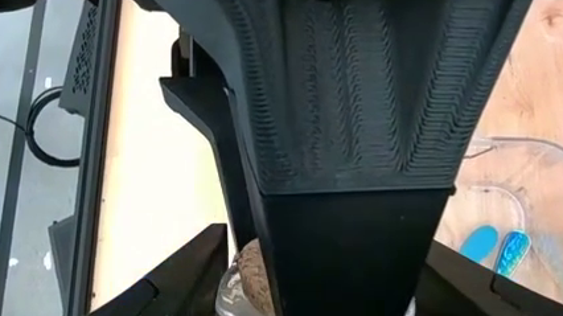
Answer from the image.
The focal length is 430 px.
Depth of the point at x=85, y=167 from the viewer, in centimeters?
~48cm.
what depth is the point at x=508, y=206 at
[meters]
~0.36m.
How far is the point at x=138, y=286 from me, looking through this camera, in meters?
~0.07m.
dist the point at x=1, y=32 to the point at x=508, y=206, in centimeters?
~206cm.
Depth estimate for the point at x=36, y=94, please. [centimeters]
~162cm.
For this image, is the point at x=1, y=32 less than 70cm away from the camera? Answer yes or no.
No.
